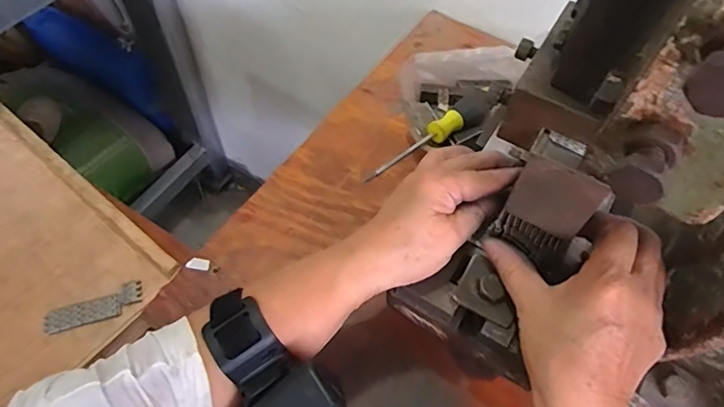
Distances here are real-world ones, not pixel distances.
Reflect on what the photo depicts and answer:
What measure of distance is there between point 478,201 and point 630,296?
11.1 centimetres

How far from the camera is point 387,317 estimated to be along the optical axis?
0.407 m

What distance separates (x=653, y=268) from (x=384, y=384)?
0.211m

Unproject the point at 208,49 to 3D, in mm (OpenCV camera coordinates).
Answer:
(-324, -327, 1040)

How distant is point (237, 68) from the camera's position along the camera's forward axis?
1.047 m

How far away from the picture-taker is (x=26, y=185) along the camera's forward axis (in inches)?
20.42

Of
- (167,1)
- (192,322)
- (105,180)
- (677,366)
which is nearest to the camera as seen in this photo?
(192,322)

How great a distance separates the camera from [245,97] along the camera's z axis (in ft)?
3.634

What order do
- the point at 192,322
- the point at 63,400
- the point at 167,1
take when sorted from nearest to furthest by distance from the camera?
1. the point at 63,400
2. the point at 192,322
3. the point at 167,1

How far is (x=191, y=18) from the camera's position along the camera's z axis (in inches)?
38.71

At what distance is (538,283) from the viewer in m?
0.291

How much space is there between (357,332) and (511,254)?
154 mm

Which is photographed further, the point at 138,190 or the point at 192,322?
the point at 138,190

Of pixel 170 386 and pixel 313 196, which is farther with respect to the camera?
pixel 313 196

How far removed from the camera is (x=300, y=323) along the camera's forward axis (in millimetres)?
292

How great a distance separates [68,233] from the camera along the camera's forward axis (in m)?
0.492

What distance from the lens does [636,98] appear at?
16.8 cm

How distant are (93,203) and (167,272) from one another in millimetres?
122

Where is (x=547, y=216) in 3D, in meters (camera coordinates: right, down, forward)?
(0.106, 0.007, 0.281)

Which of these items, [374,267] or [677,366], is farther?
[677,366]

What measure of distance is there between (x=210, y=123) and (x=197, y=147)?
0.256ft

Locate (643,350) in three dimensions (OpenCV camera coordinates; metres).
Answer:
(0.154, 0.080, 0.268)

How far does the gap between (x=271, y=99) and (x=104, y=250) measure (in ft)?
2.132
